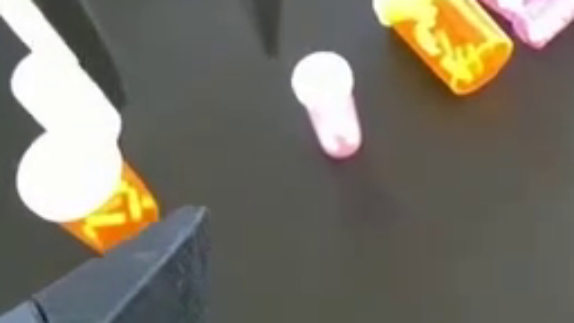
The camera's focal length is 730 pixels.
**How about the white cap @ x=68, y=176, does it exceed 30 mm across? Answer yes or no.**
Yes.

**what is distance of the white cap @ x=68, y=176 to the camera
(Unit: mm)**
The depth is 319 mm.

